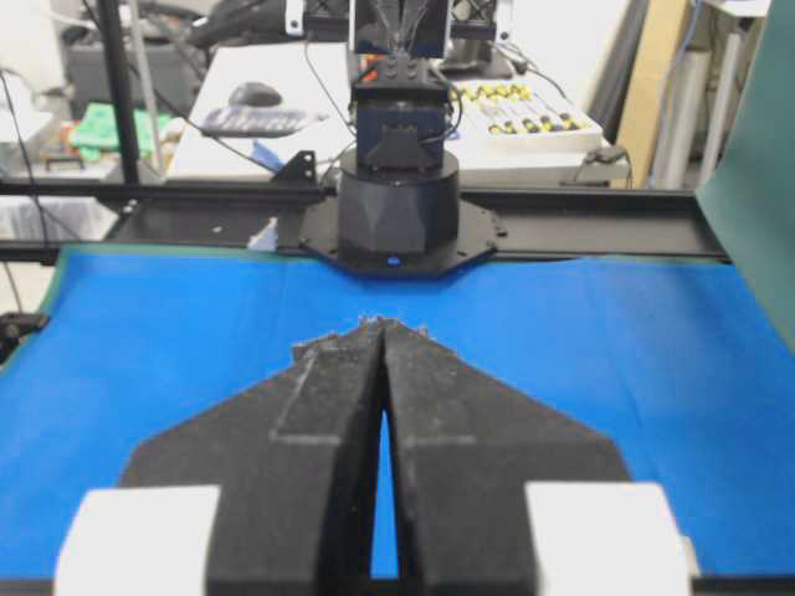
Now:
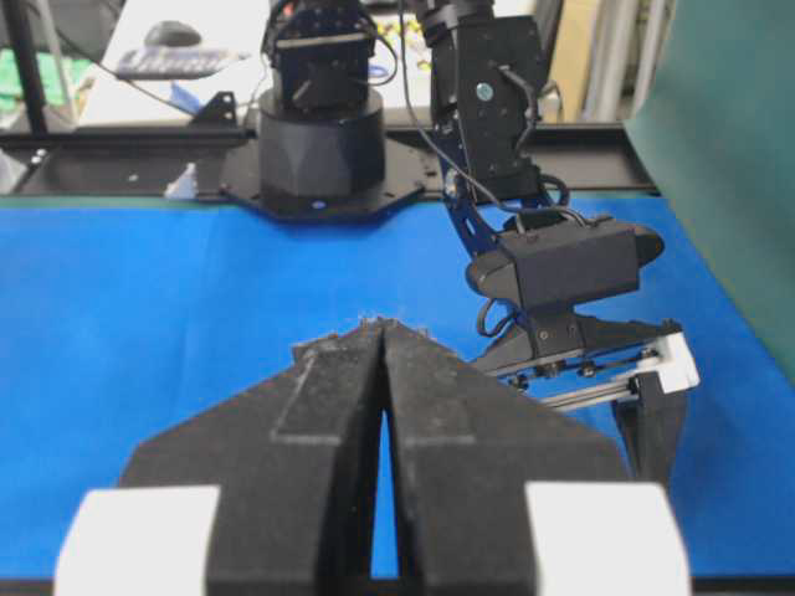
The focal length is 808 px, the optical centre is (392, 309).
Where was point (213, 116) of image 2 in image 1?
[293, 173]
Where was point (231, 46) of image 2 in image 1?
[310, 107]
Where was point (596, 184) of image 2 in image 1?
[665, 250]
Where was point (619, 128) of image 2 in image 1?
[689, 196]
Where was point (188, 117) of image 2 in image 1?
[269, 173]
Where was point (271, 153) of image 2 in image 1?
[350, 210]
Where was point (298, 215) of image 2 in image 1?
[373, 270]
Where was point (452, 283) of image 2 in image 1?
[522, 341]
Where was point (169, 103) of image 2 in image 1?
[251, 160]
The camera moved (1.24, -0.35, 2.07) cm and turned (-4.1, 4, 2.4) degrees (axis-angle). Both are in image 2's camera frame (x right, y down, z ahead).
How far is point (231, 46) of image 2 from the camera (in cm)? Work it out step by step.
In image 1: (310, 107)
Lens distortion: small
With the camera's turn undone = (310, 107) rotated by (4.1, -4, -2.4) degrees = (240, 47)
Shift in x = 240 - 231 = 9 px, too small to triangulate
Depth by eye ≈ 130.4 cm
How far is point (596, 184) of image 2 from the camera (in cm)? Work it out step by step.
In image 1: (665, 250)
Lens distortion: small
With the camera's turn undone = (665, 250) rotated by (4.1, -4, -2.4) degrees = (602, 183)
Shift in x = 602 - 596 = 6 px, too small to triangulate
Depth by eye ≈ 84.1 cm
